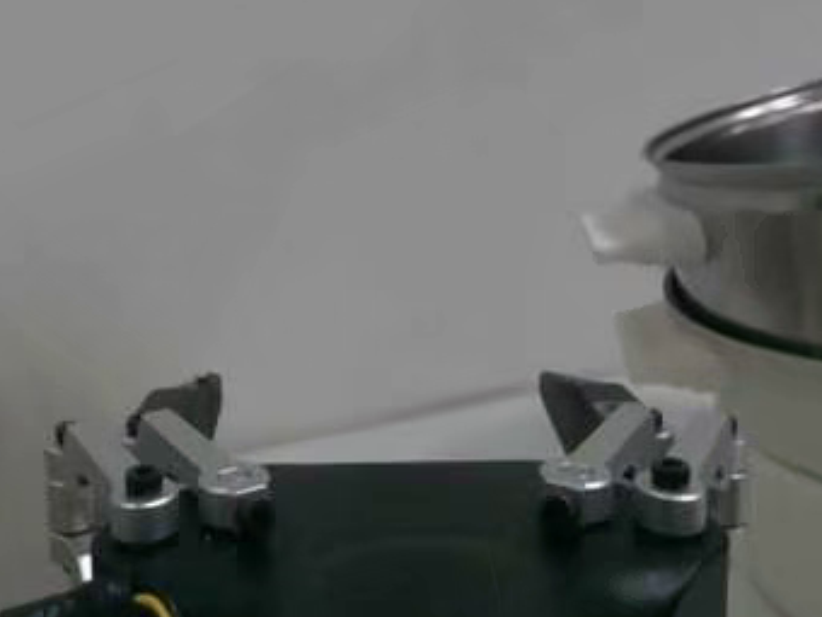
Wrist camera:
The width across the smooth cream plastic handle near (x=641, y=231) works out to 51 millimetres.
The smooth cream plastic handle near (x=641, y=231) has a depth from the camera of 347 millimetres.
